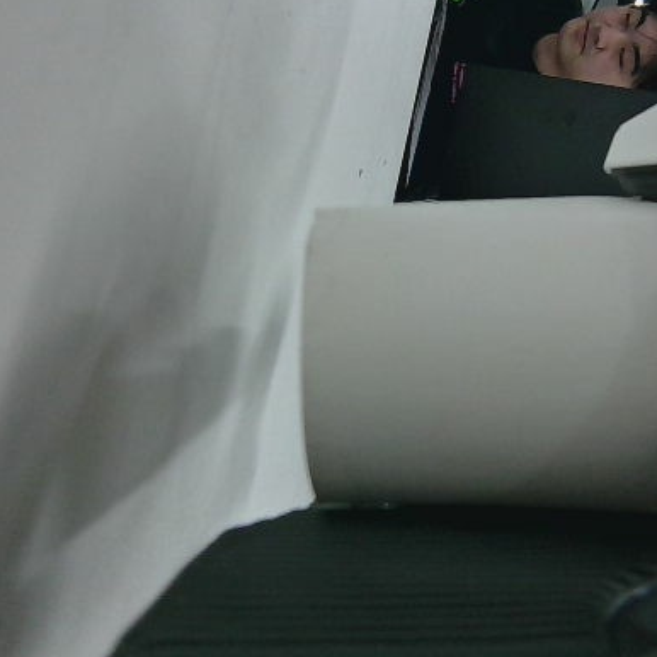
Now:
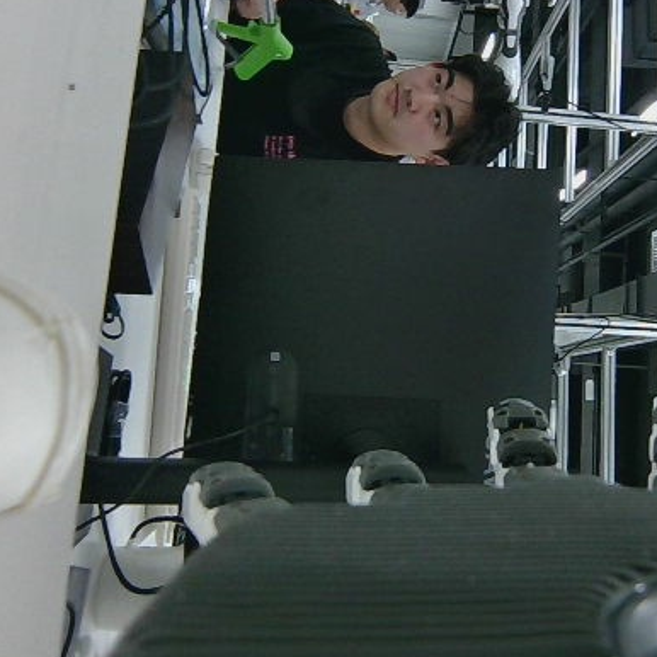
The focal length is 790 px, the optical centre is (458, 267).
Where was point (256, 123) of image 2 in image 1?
[448, 49]
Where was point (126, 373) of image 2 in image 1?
hidden
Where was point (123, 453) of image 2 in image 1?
hidden
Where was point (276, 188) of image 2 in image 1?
[524, 102]
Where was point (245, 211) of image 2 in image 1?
[492, 122]
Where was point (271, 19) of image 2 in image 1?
out of view
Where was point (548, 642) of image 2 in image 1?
on the gripper
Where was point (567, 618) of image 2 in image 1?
on the gripper
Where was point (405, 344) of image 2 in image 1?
hidden
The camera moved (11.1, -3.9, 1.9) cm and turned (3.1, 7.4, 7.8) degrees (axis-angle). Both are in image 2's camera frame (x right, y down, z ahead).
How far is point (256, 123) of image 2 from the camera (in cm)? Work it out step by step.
Match in image 1: (448, 49)
Lens distortion: small
Without the rotation = (448, 49) rotated by (-3.1, -7.4, -7.8) degrees = (320, 102)
Shift in x = 320 - 256 = 64 px
Pixels from centre = 320 - 458 = -138 px
Depth = (focal length · move right - pixels from centre · move ahead) / shift = (790 · 11.1 - (-138) · 1.9) / 64 = (8769 - (-262.2)) / 64 = 9031.2 / 64 = 141.1 cm
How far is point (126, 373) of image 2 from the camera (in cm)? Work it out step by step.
Match in image 1: hidden, so can't triangulate
Depth by eye ≈ 76.4 cm
